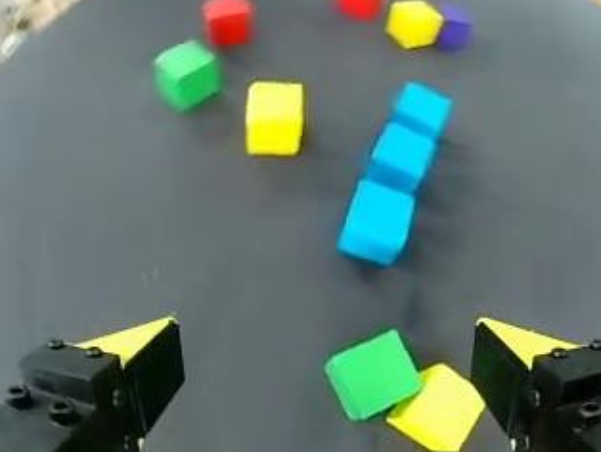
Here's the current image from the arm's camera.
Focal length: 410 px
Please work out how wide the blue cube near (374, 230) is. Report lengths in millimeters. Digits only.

31

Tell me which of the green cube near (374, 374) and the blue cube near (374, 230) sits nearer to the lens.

green cube

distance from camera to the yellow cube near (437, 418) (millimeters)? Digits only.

146

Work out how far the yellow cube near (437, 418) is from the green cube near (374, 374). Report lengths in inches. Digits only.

1.3

